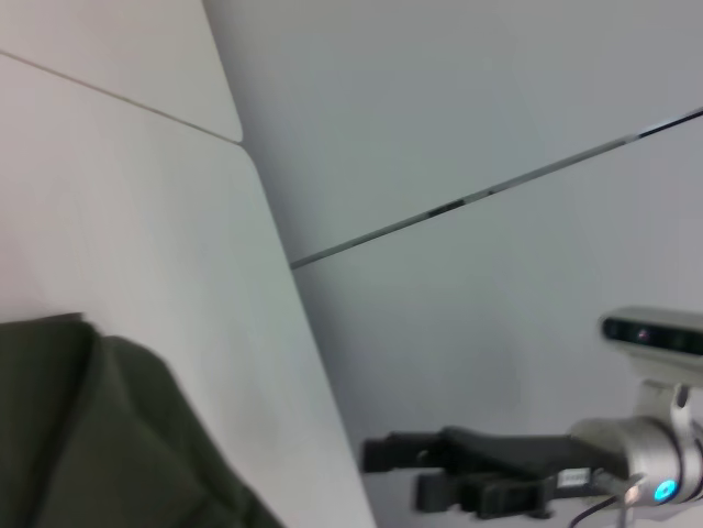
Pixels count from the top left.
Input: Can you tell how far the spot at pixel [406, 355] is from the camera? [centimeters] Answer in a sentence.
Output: The distance between the lens and the spot at pixel [406, 355] is 68.5 centimeters.
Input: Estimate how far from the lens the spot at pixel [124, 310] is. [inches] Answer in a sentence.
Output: Relative to the camera, the spot at pixel [124, 310] sits at a depth of 17.3 inches.
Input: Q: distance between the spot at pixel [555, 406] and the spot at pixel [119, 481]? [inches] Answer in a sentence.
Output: Measured in 3D, the distance from the spot at pixel [555, 406] to the spot at pixel [119, 481] is 17.0 inches.
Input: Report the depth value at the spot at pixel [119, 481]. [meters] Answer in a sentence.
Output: The spot at pixel [119, 481] is at a depth of 0.359 meters.
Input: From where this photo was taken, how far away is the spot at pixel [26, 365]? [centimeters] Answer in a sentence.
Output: The spot at pixel [26, 365] appears at a camera distance of 33.3 centimeters.
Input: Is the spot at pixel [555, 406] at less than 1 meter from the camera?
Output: Yes.
